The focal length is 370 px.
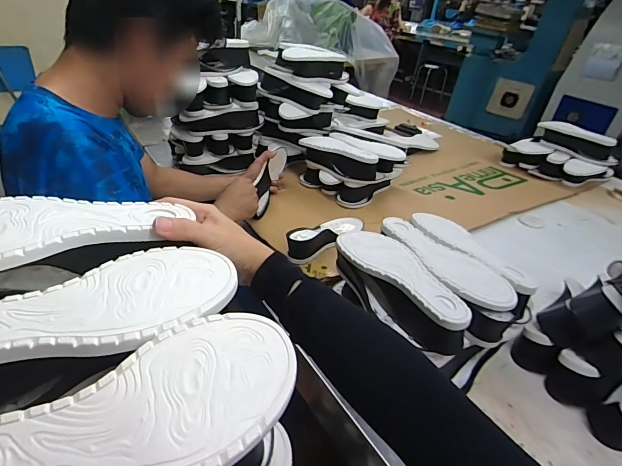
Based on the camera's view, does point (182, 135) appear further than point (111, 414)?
Yes

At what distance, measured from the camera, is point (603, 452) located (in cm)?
54.2

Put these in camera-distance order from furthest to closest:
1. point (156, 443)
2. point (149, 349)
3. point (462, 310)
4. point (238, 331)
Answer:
point (462, 310) → point (238, 331) → point (149, 349) → point (156, 443)

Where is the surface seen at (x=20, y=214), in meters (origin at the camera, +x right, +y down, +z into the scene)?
(-0.237, -0.016, 0.284)

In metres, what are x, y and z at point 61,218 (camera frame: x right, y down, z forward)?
(-0.207, -0.012, 0.292)

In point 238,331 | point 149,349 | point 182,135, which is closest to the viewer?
point 149,349

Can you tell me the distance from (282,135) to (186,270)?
919 mm

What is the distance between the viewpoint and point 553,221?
1.052 metres

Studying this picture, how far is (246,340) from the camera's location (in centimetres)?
24.7

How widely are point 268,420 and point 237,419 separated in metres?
0.018

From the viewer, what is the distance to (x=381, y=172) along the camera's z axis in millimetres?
1056

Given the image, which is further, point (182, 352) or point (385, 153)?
point (385, 153)

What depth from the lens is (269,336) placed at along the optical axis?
256mm

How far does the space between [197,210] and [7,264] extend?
0.541ft

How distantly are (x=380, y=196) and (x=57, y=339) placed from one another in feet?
3.155

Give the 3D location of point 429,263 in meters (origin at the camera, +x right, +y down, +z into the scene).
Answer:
(0.177, 0.046, 0.587)

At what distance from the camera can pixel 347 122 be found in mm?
1487

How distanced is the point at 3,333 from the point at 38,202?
0.433ft

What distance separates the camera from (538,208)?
3.580 ft

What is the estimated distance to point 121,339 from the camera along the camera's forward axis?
0.230 metres

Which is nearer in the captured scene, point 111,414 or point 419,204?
point 111,414

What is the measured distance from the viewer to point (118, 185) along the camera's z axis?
52.5cm

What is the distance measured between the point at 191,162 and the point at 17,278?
810 millimetres
